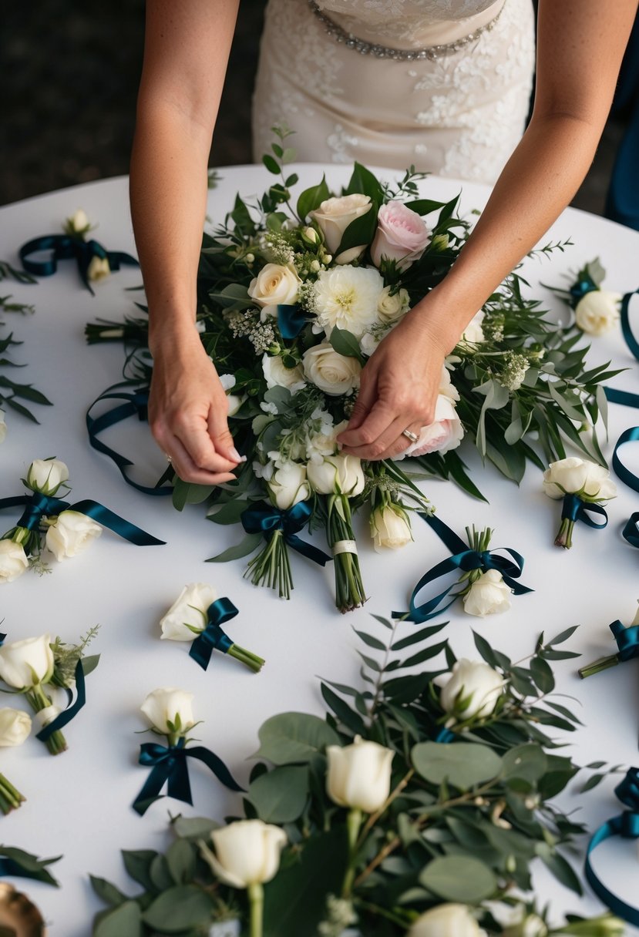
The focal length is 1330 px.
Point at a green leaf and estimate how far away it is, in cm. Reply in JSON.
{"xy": [455, 763], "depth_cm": 103.5}
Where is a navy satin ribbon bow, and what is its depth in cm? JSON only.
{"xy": [464, 566], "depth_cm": 122.9}
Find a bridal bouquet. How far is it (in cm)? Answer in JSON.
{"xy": [323, 345], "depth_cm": 125.0}
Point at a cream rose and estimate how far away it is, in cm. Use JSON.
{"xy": [244, 853], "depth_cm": 95.4}
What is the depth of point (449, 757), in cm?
103.7
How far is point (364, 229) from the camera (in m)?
1.30
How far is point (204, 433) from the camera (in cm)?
121.5
